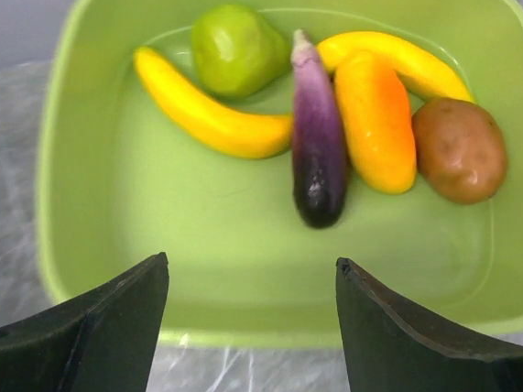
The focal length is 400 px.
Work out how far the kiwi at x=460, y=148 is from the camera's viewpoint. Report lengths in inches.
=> 11.8
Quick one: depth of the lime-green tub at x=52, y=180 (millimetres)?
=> 260
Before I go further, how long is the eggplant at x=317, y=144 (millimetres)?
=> 145
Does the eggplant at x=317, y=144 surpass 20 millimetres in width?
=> yes
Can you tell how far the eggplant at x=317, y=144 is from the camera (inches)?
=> 11.9
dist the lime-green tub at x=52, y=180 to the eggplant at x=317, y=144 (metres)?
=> 0.187
